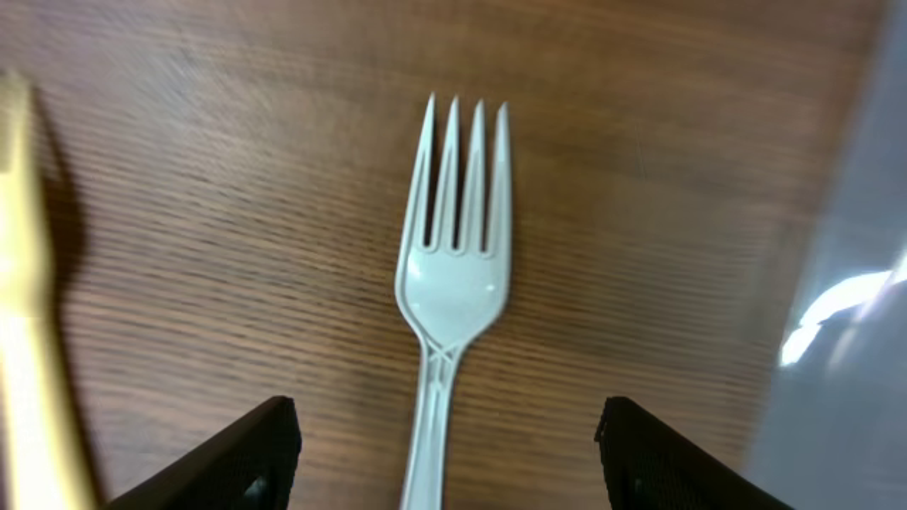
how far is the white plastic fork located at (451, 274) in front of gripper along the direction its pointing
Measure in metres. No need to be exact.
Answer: Estimated 0.04 metres.
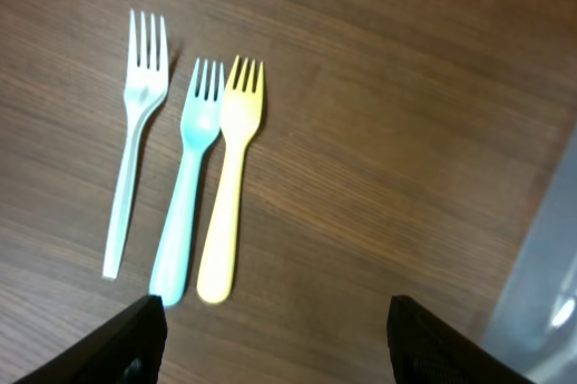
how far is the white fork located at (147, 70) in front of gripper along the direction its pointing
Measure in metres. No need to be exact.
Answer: Estimated 0.17 metres.
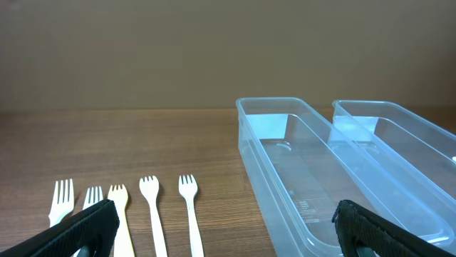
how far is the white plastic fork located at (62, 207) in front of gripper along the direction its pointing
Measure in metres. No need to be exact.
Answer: Estimated 0.16 metres.
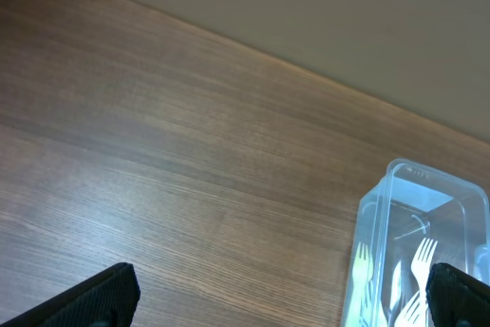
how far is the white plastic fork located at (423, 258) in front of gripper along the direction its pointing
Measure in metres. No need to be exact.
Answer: Estimated 0.26 metres.
